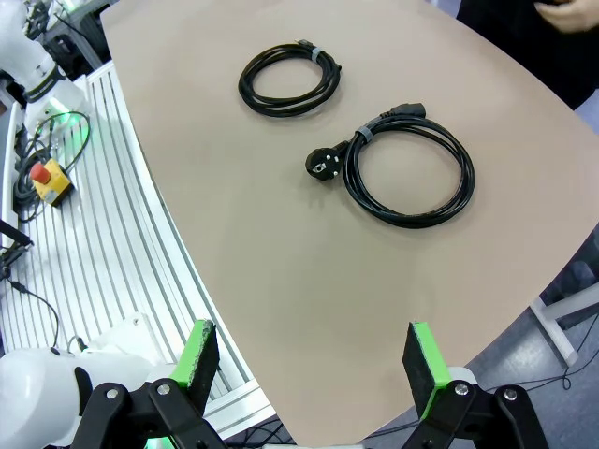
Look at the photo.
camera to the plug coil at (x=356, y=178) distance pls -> 0.376 meters
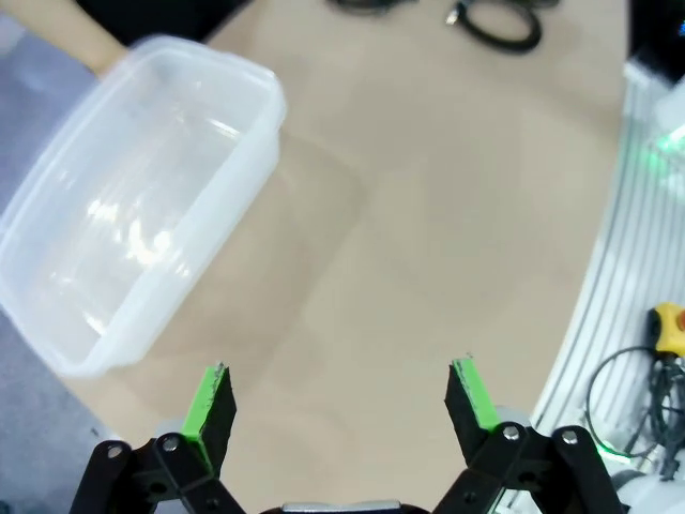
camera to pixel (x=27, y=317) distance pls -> 0.280 meters
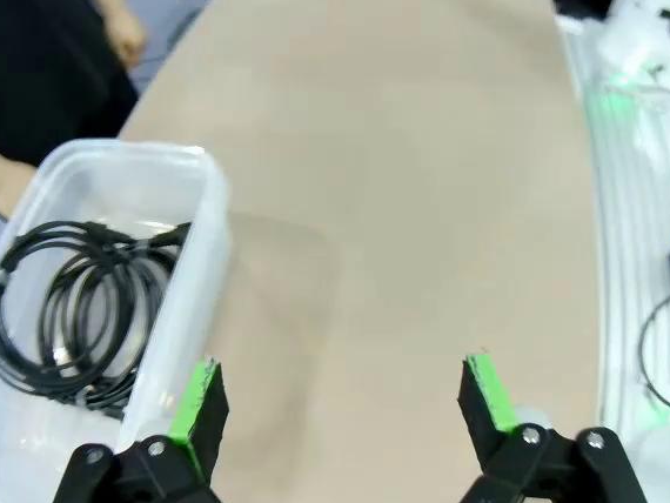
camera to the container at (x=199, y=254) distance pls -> 0.305 meters
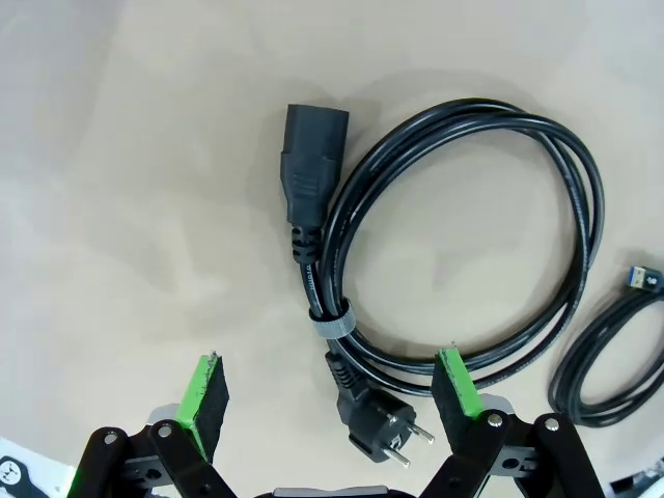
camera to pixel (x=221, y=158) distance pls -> 0.144 meters
